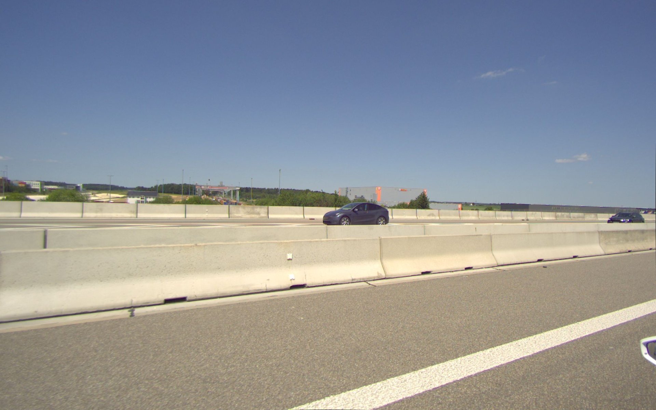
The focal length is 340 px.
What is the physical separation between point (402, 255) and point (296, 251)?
8.59 feet

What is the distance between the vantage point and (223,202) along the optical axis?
29528mm

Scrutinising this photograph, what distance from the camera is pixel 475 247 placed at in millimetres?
8773

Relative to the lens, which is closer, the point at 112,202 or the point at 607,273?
the point at 607,273

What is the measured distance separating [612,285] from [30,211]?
31.8 meters

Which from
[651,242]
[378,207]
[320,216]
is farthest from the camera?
[320,216]

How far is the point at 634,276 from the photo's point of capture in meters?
7.55

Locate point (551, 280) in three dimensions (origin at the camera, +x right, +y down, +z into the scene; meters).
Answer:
(4.59, 1.46, 6.99)

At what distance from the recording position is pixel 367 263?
6921mm

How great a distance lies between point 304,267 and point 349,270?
3.06ft

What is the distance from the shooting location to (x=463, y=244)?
8538 millimetres

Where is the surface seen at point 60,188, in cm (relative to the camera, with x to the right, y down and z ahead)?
(-4798, -316, 5970)

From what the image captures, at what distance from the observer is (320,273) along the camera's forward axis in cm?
633

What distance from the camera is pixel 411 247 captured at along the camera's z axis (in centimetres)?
765

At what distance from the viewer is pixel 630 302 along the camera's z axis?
214 inches

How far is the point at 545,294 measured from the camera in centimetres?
588

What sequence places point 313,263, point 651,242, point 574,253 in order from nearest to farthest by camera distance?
1. point 313,263
2. point 574,253
3. point 651,242

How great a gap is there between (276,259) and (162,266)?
5.99ft

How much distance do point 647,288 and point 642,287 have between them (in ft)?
0.48

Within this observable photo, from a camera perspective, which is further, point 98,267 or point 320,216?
point 320,216

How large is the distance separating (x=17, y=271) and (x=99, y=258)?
851mm

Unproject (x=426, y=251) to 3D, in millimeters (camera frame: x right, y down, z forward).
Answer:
(2259, 993, 7871)

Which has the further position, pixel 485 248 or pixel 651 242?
pixel 651 242
